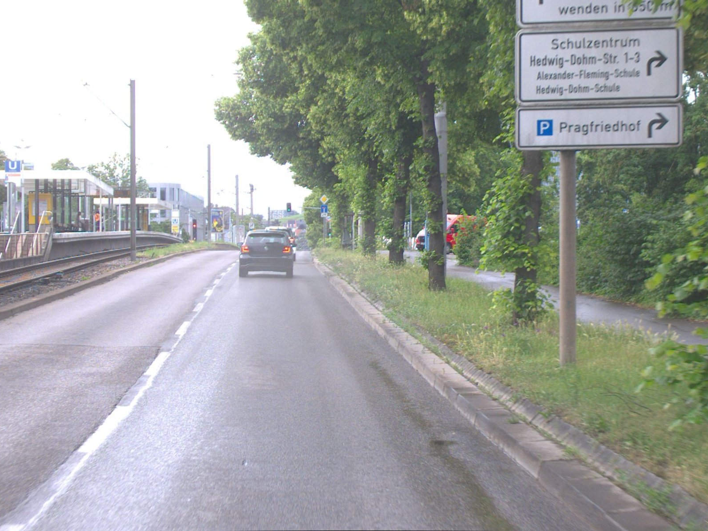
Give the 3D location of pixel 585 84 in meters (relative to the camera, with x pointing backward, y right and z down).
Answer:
(-15.58, 2.38, -1.85)

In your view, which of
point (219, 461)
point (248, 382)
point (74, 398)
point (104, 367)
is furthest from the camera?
point (104, 367)

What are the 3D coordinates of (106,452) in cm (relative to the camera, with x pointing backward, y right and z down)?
(-1140, -186, 139)

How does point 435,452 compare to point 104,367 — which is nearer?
point 435,452

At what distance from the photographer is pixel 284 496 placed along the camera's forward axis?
9.59 meters

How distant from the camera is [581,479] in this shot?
9.63 meters

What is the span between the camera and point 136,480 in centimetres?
1009

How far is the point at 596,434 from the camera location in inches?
422

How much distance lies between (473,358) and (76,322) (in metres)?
9.46

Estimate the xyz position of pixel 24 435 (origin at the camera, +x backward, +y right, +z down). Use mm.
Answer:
(-12145, -2638, 1355)

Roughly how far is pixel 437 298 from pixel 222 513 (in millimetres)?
18264

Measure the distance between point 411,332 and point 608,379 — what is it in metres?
8.96

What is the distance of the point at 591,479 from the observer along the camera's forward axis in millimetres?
9496

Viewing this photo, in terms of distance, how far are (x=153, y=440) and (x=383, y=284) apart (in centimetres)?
2148

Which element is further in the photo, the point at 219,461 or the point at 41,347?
the point at 41,347

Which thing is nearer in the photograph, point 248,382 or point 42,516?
point 42,516

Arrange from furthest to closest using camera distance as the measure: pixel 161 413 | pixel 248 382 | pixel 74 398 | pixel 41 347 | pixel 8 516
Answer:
1. pixel 41 347
2. pixel 248 382
3. pixel 74 398
4. pixel 161 413
5. pixel 8 516

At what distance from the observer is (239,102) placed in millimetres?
72625

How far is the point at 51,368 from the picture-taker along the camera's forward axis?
57.0 ft

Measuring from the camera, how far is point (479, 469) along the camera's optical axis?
35.6 feet

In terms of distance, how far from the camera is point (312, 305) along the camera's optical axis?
30.7m

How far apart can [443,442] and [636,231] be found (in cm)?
1989

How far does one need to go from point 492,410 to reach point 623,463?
3713 mm
